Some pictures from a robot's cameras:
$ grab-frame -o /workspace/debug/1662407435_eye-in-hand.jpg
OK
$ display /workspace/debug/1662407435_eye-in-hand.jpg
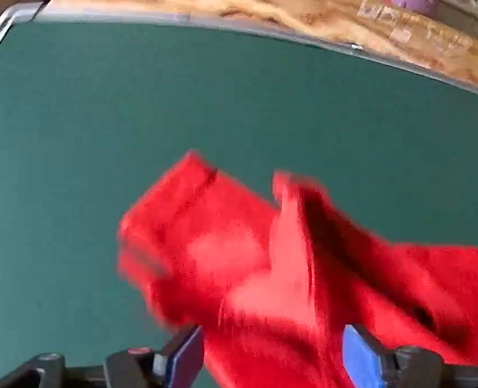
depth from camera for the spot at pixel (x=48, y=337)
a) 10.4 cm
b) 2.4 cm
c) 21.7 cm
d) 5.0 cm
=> c)
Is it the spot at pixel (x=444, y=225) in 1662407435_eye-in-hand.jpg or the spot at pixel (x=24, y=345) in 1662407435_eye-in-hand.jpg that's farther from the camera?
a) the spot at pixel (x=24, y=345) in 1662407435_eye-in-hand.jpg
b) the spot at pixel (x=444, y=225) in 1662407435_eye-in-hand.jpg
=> b)
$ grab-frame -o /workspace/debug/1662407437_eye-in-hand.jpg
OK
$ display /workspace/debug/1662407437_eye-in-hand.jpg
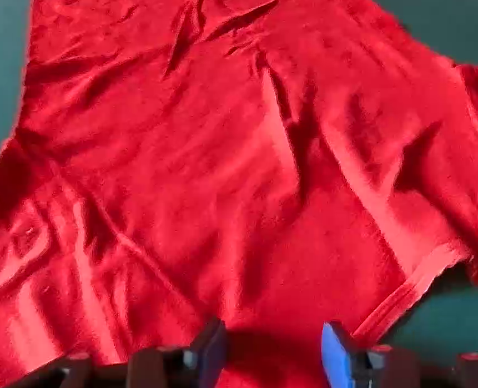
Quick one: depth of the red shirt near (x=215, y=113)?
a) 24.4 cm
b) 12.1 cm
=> a)
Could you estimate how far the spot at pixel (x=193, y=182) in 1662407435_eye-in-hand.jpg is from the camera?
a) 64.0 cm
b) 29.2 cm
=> b)
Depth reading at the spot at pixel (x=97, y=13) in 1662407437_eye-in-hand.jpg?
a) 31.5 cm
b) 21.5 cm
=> a)
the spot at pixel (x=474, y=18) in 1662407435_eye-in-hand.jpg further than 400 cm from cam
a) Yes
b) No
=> b)
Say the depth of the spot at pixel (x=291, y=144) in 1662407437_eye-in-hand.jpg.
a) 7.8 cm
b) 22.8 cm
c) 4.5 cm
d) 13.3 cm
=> b)
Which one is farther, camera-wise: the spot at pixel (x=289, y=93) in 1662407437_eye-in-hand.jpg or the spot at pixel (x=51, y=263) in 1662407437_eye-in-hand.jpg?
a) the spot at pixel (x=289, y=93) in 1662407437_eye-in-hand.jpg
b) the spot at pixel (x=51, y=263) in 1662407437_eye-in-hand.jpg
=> a)
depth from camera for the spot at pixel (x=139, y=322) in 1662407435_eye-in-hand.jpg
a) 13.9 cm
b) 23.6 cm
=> b)
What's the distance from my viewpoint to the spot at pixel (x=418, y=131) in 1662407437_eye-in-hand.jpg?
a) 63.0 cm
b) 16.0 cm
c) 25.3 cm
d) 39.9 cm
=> c)
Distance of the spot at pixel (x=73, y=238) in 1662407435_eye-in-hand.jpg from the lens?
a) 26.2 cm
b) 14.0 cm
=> a)
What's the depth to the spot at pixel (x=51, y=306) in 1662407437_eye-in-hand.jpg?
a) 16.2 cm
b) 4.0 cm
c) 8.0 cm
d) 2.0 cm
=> a)
